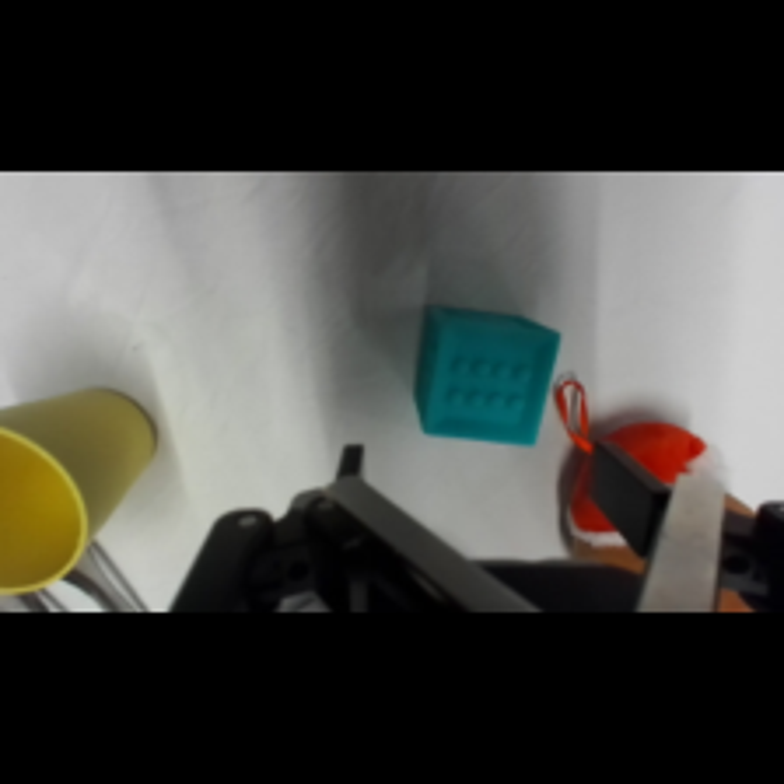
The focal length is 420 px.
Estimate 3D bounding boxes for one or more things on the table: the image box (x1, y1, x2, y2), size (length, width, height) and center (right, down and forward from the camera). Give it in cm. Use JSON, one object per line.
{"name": "teal cube", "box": [416, 308, 560, 444], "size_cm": [5.9, 5.8, 5.0], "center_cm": [4.3, -1.1, 21.6]}

